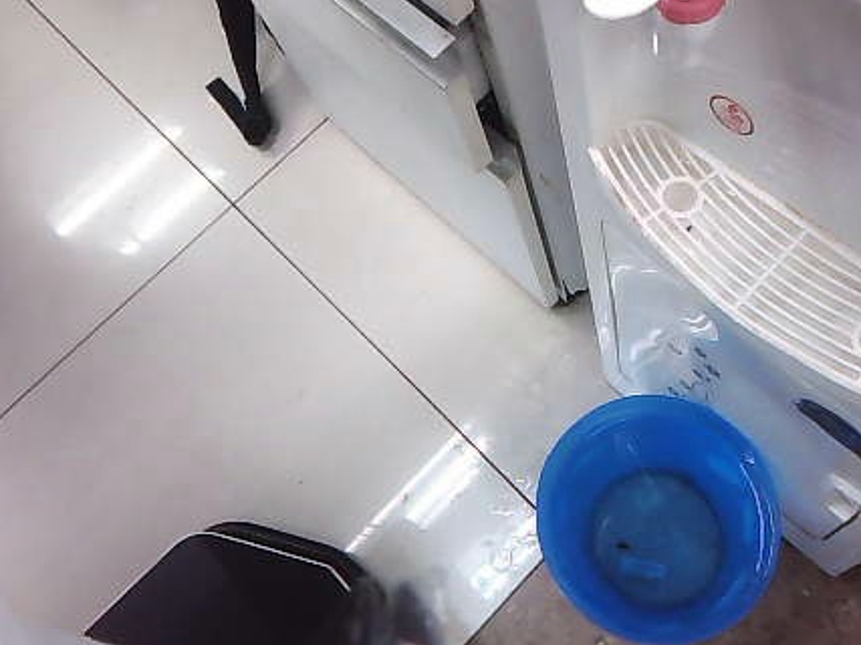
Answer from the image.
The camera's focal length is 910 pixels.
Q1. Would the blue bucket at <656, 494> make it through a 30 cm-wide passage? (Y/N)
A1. Y

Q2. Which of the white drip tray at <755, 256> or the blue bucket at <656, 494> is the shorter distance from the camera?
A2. The white drip tray

